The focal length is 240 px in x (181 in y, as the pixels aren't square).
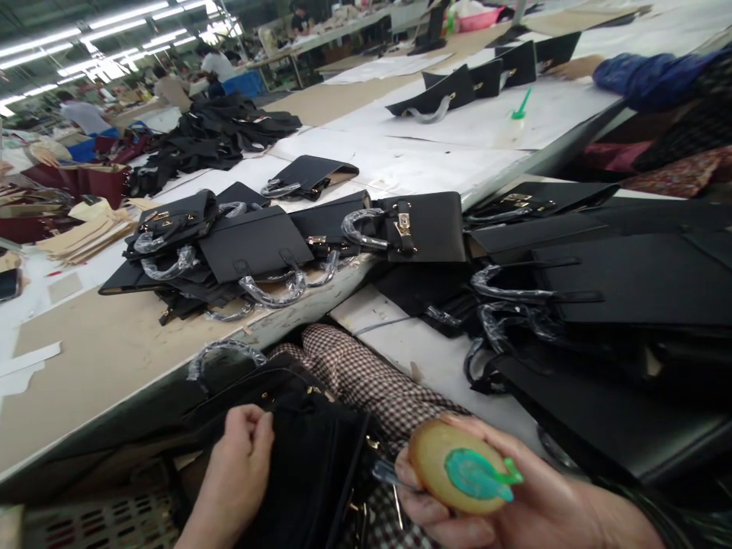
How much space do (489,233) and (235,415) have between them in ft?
1.805

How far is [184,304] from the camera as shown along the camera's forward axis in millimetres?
418

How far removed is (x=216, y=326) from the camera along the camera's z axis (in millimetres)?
400

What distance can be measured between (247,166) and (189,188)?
0.253 meters

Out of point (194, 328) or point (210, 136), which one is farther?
point (210, 136)

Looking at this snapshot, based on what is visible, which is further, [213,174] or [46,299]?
[213,174]

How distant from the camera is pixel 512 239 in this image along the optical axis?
489mm

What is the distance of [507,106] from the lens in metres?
0.888

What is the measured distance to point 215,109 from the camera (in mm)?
958

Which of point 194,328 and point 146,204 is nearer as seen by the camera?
point 194,328

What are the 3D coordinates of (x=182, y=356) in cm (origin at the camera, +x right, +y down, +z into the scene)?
(-33.4, 19.9, 37.2)

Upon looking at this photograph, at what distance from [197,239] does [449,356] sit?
57.1 centimetres

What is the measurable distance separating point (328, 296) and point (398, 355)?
20.6 centimetres

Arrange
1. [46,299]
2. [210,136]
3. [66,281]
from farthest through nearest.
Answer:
[210,136], [66,281], [46,299]

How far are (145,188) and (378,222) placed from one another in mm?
1069

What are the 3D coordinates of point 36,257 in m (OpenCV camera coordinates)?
(-1.052, -0.072, 0.549)

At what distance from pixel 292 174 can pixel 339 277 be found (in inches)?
19.31

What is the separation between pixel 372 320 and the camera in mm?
540

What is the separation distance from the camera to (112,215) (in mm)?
671

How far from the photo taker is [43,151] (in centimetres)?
86.5

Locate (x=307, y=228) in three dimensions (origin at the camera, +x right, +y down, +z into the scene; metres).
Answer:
(-0.131, -0.133, 0.503)

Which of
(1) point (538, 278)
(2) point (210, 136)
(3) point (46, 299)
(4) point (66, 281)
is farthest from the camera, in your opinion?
(2) point (210, 136)

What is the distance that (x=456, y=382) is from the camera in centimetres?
46.4
